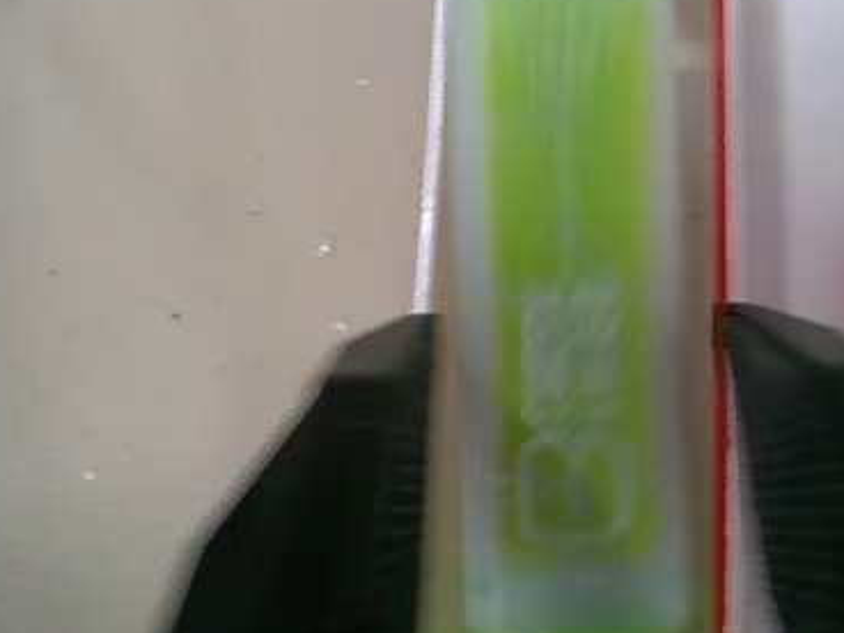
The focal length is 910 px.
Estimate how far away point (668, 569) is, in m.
0.102
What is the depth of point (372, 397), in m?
0.076
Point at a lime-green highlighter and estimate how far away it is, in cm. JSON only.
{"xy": [563, 131], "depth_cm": 10.8}
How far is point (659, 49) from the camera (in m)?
0.112
